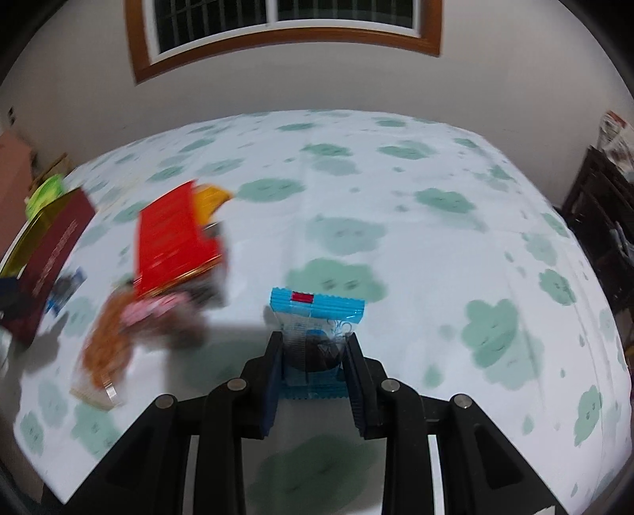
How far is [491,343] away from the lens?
0.13 m

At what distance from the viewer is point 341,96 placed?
902 mm

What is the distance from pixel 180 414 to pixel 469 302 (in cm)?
18.1

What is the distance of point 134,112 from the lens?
87.0 cm

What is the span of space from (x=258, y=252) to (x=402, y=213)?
0.435ft

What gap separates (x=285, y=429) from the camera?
10.6 cm

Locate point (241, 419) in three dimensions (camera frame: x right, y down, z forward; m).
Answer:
(-0.022, 0.046, 0.065)

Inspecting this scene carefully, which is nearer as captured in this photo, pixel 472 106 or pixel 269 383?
pixel 269 383

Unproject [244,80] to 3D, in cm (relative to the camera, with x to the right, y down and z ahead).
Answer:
(-31.4, -90.3, 83.9)

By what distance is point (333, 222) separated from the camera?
20.2cm

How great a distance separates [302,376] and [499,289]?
0.17 meters

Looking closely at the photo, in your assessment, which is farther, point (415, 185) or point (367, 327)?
point (415, 185)

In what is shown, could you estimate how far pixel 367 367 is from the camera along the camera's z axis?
8.8 centimetres

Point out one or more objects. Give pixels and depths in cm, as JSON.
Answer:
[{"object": "blue candy", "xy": [315, 317], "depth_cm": 10.9}]

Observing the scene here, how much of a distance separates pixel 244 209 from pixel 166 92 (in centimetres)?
127.6

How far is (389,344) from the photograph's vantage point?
5.31 inches

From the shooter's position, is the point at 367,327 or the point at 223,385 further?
the point at 367,327

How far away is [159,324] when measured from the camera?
0.11 meters
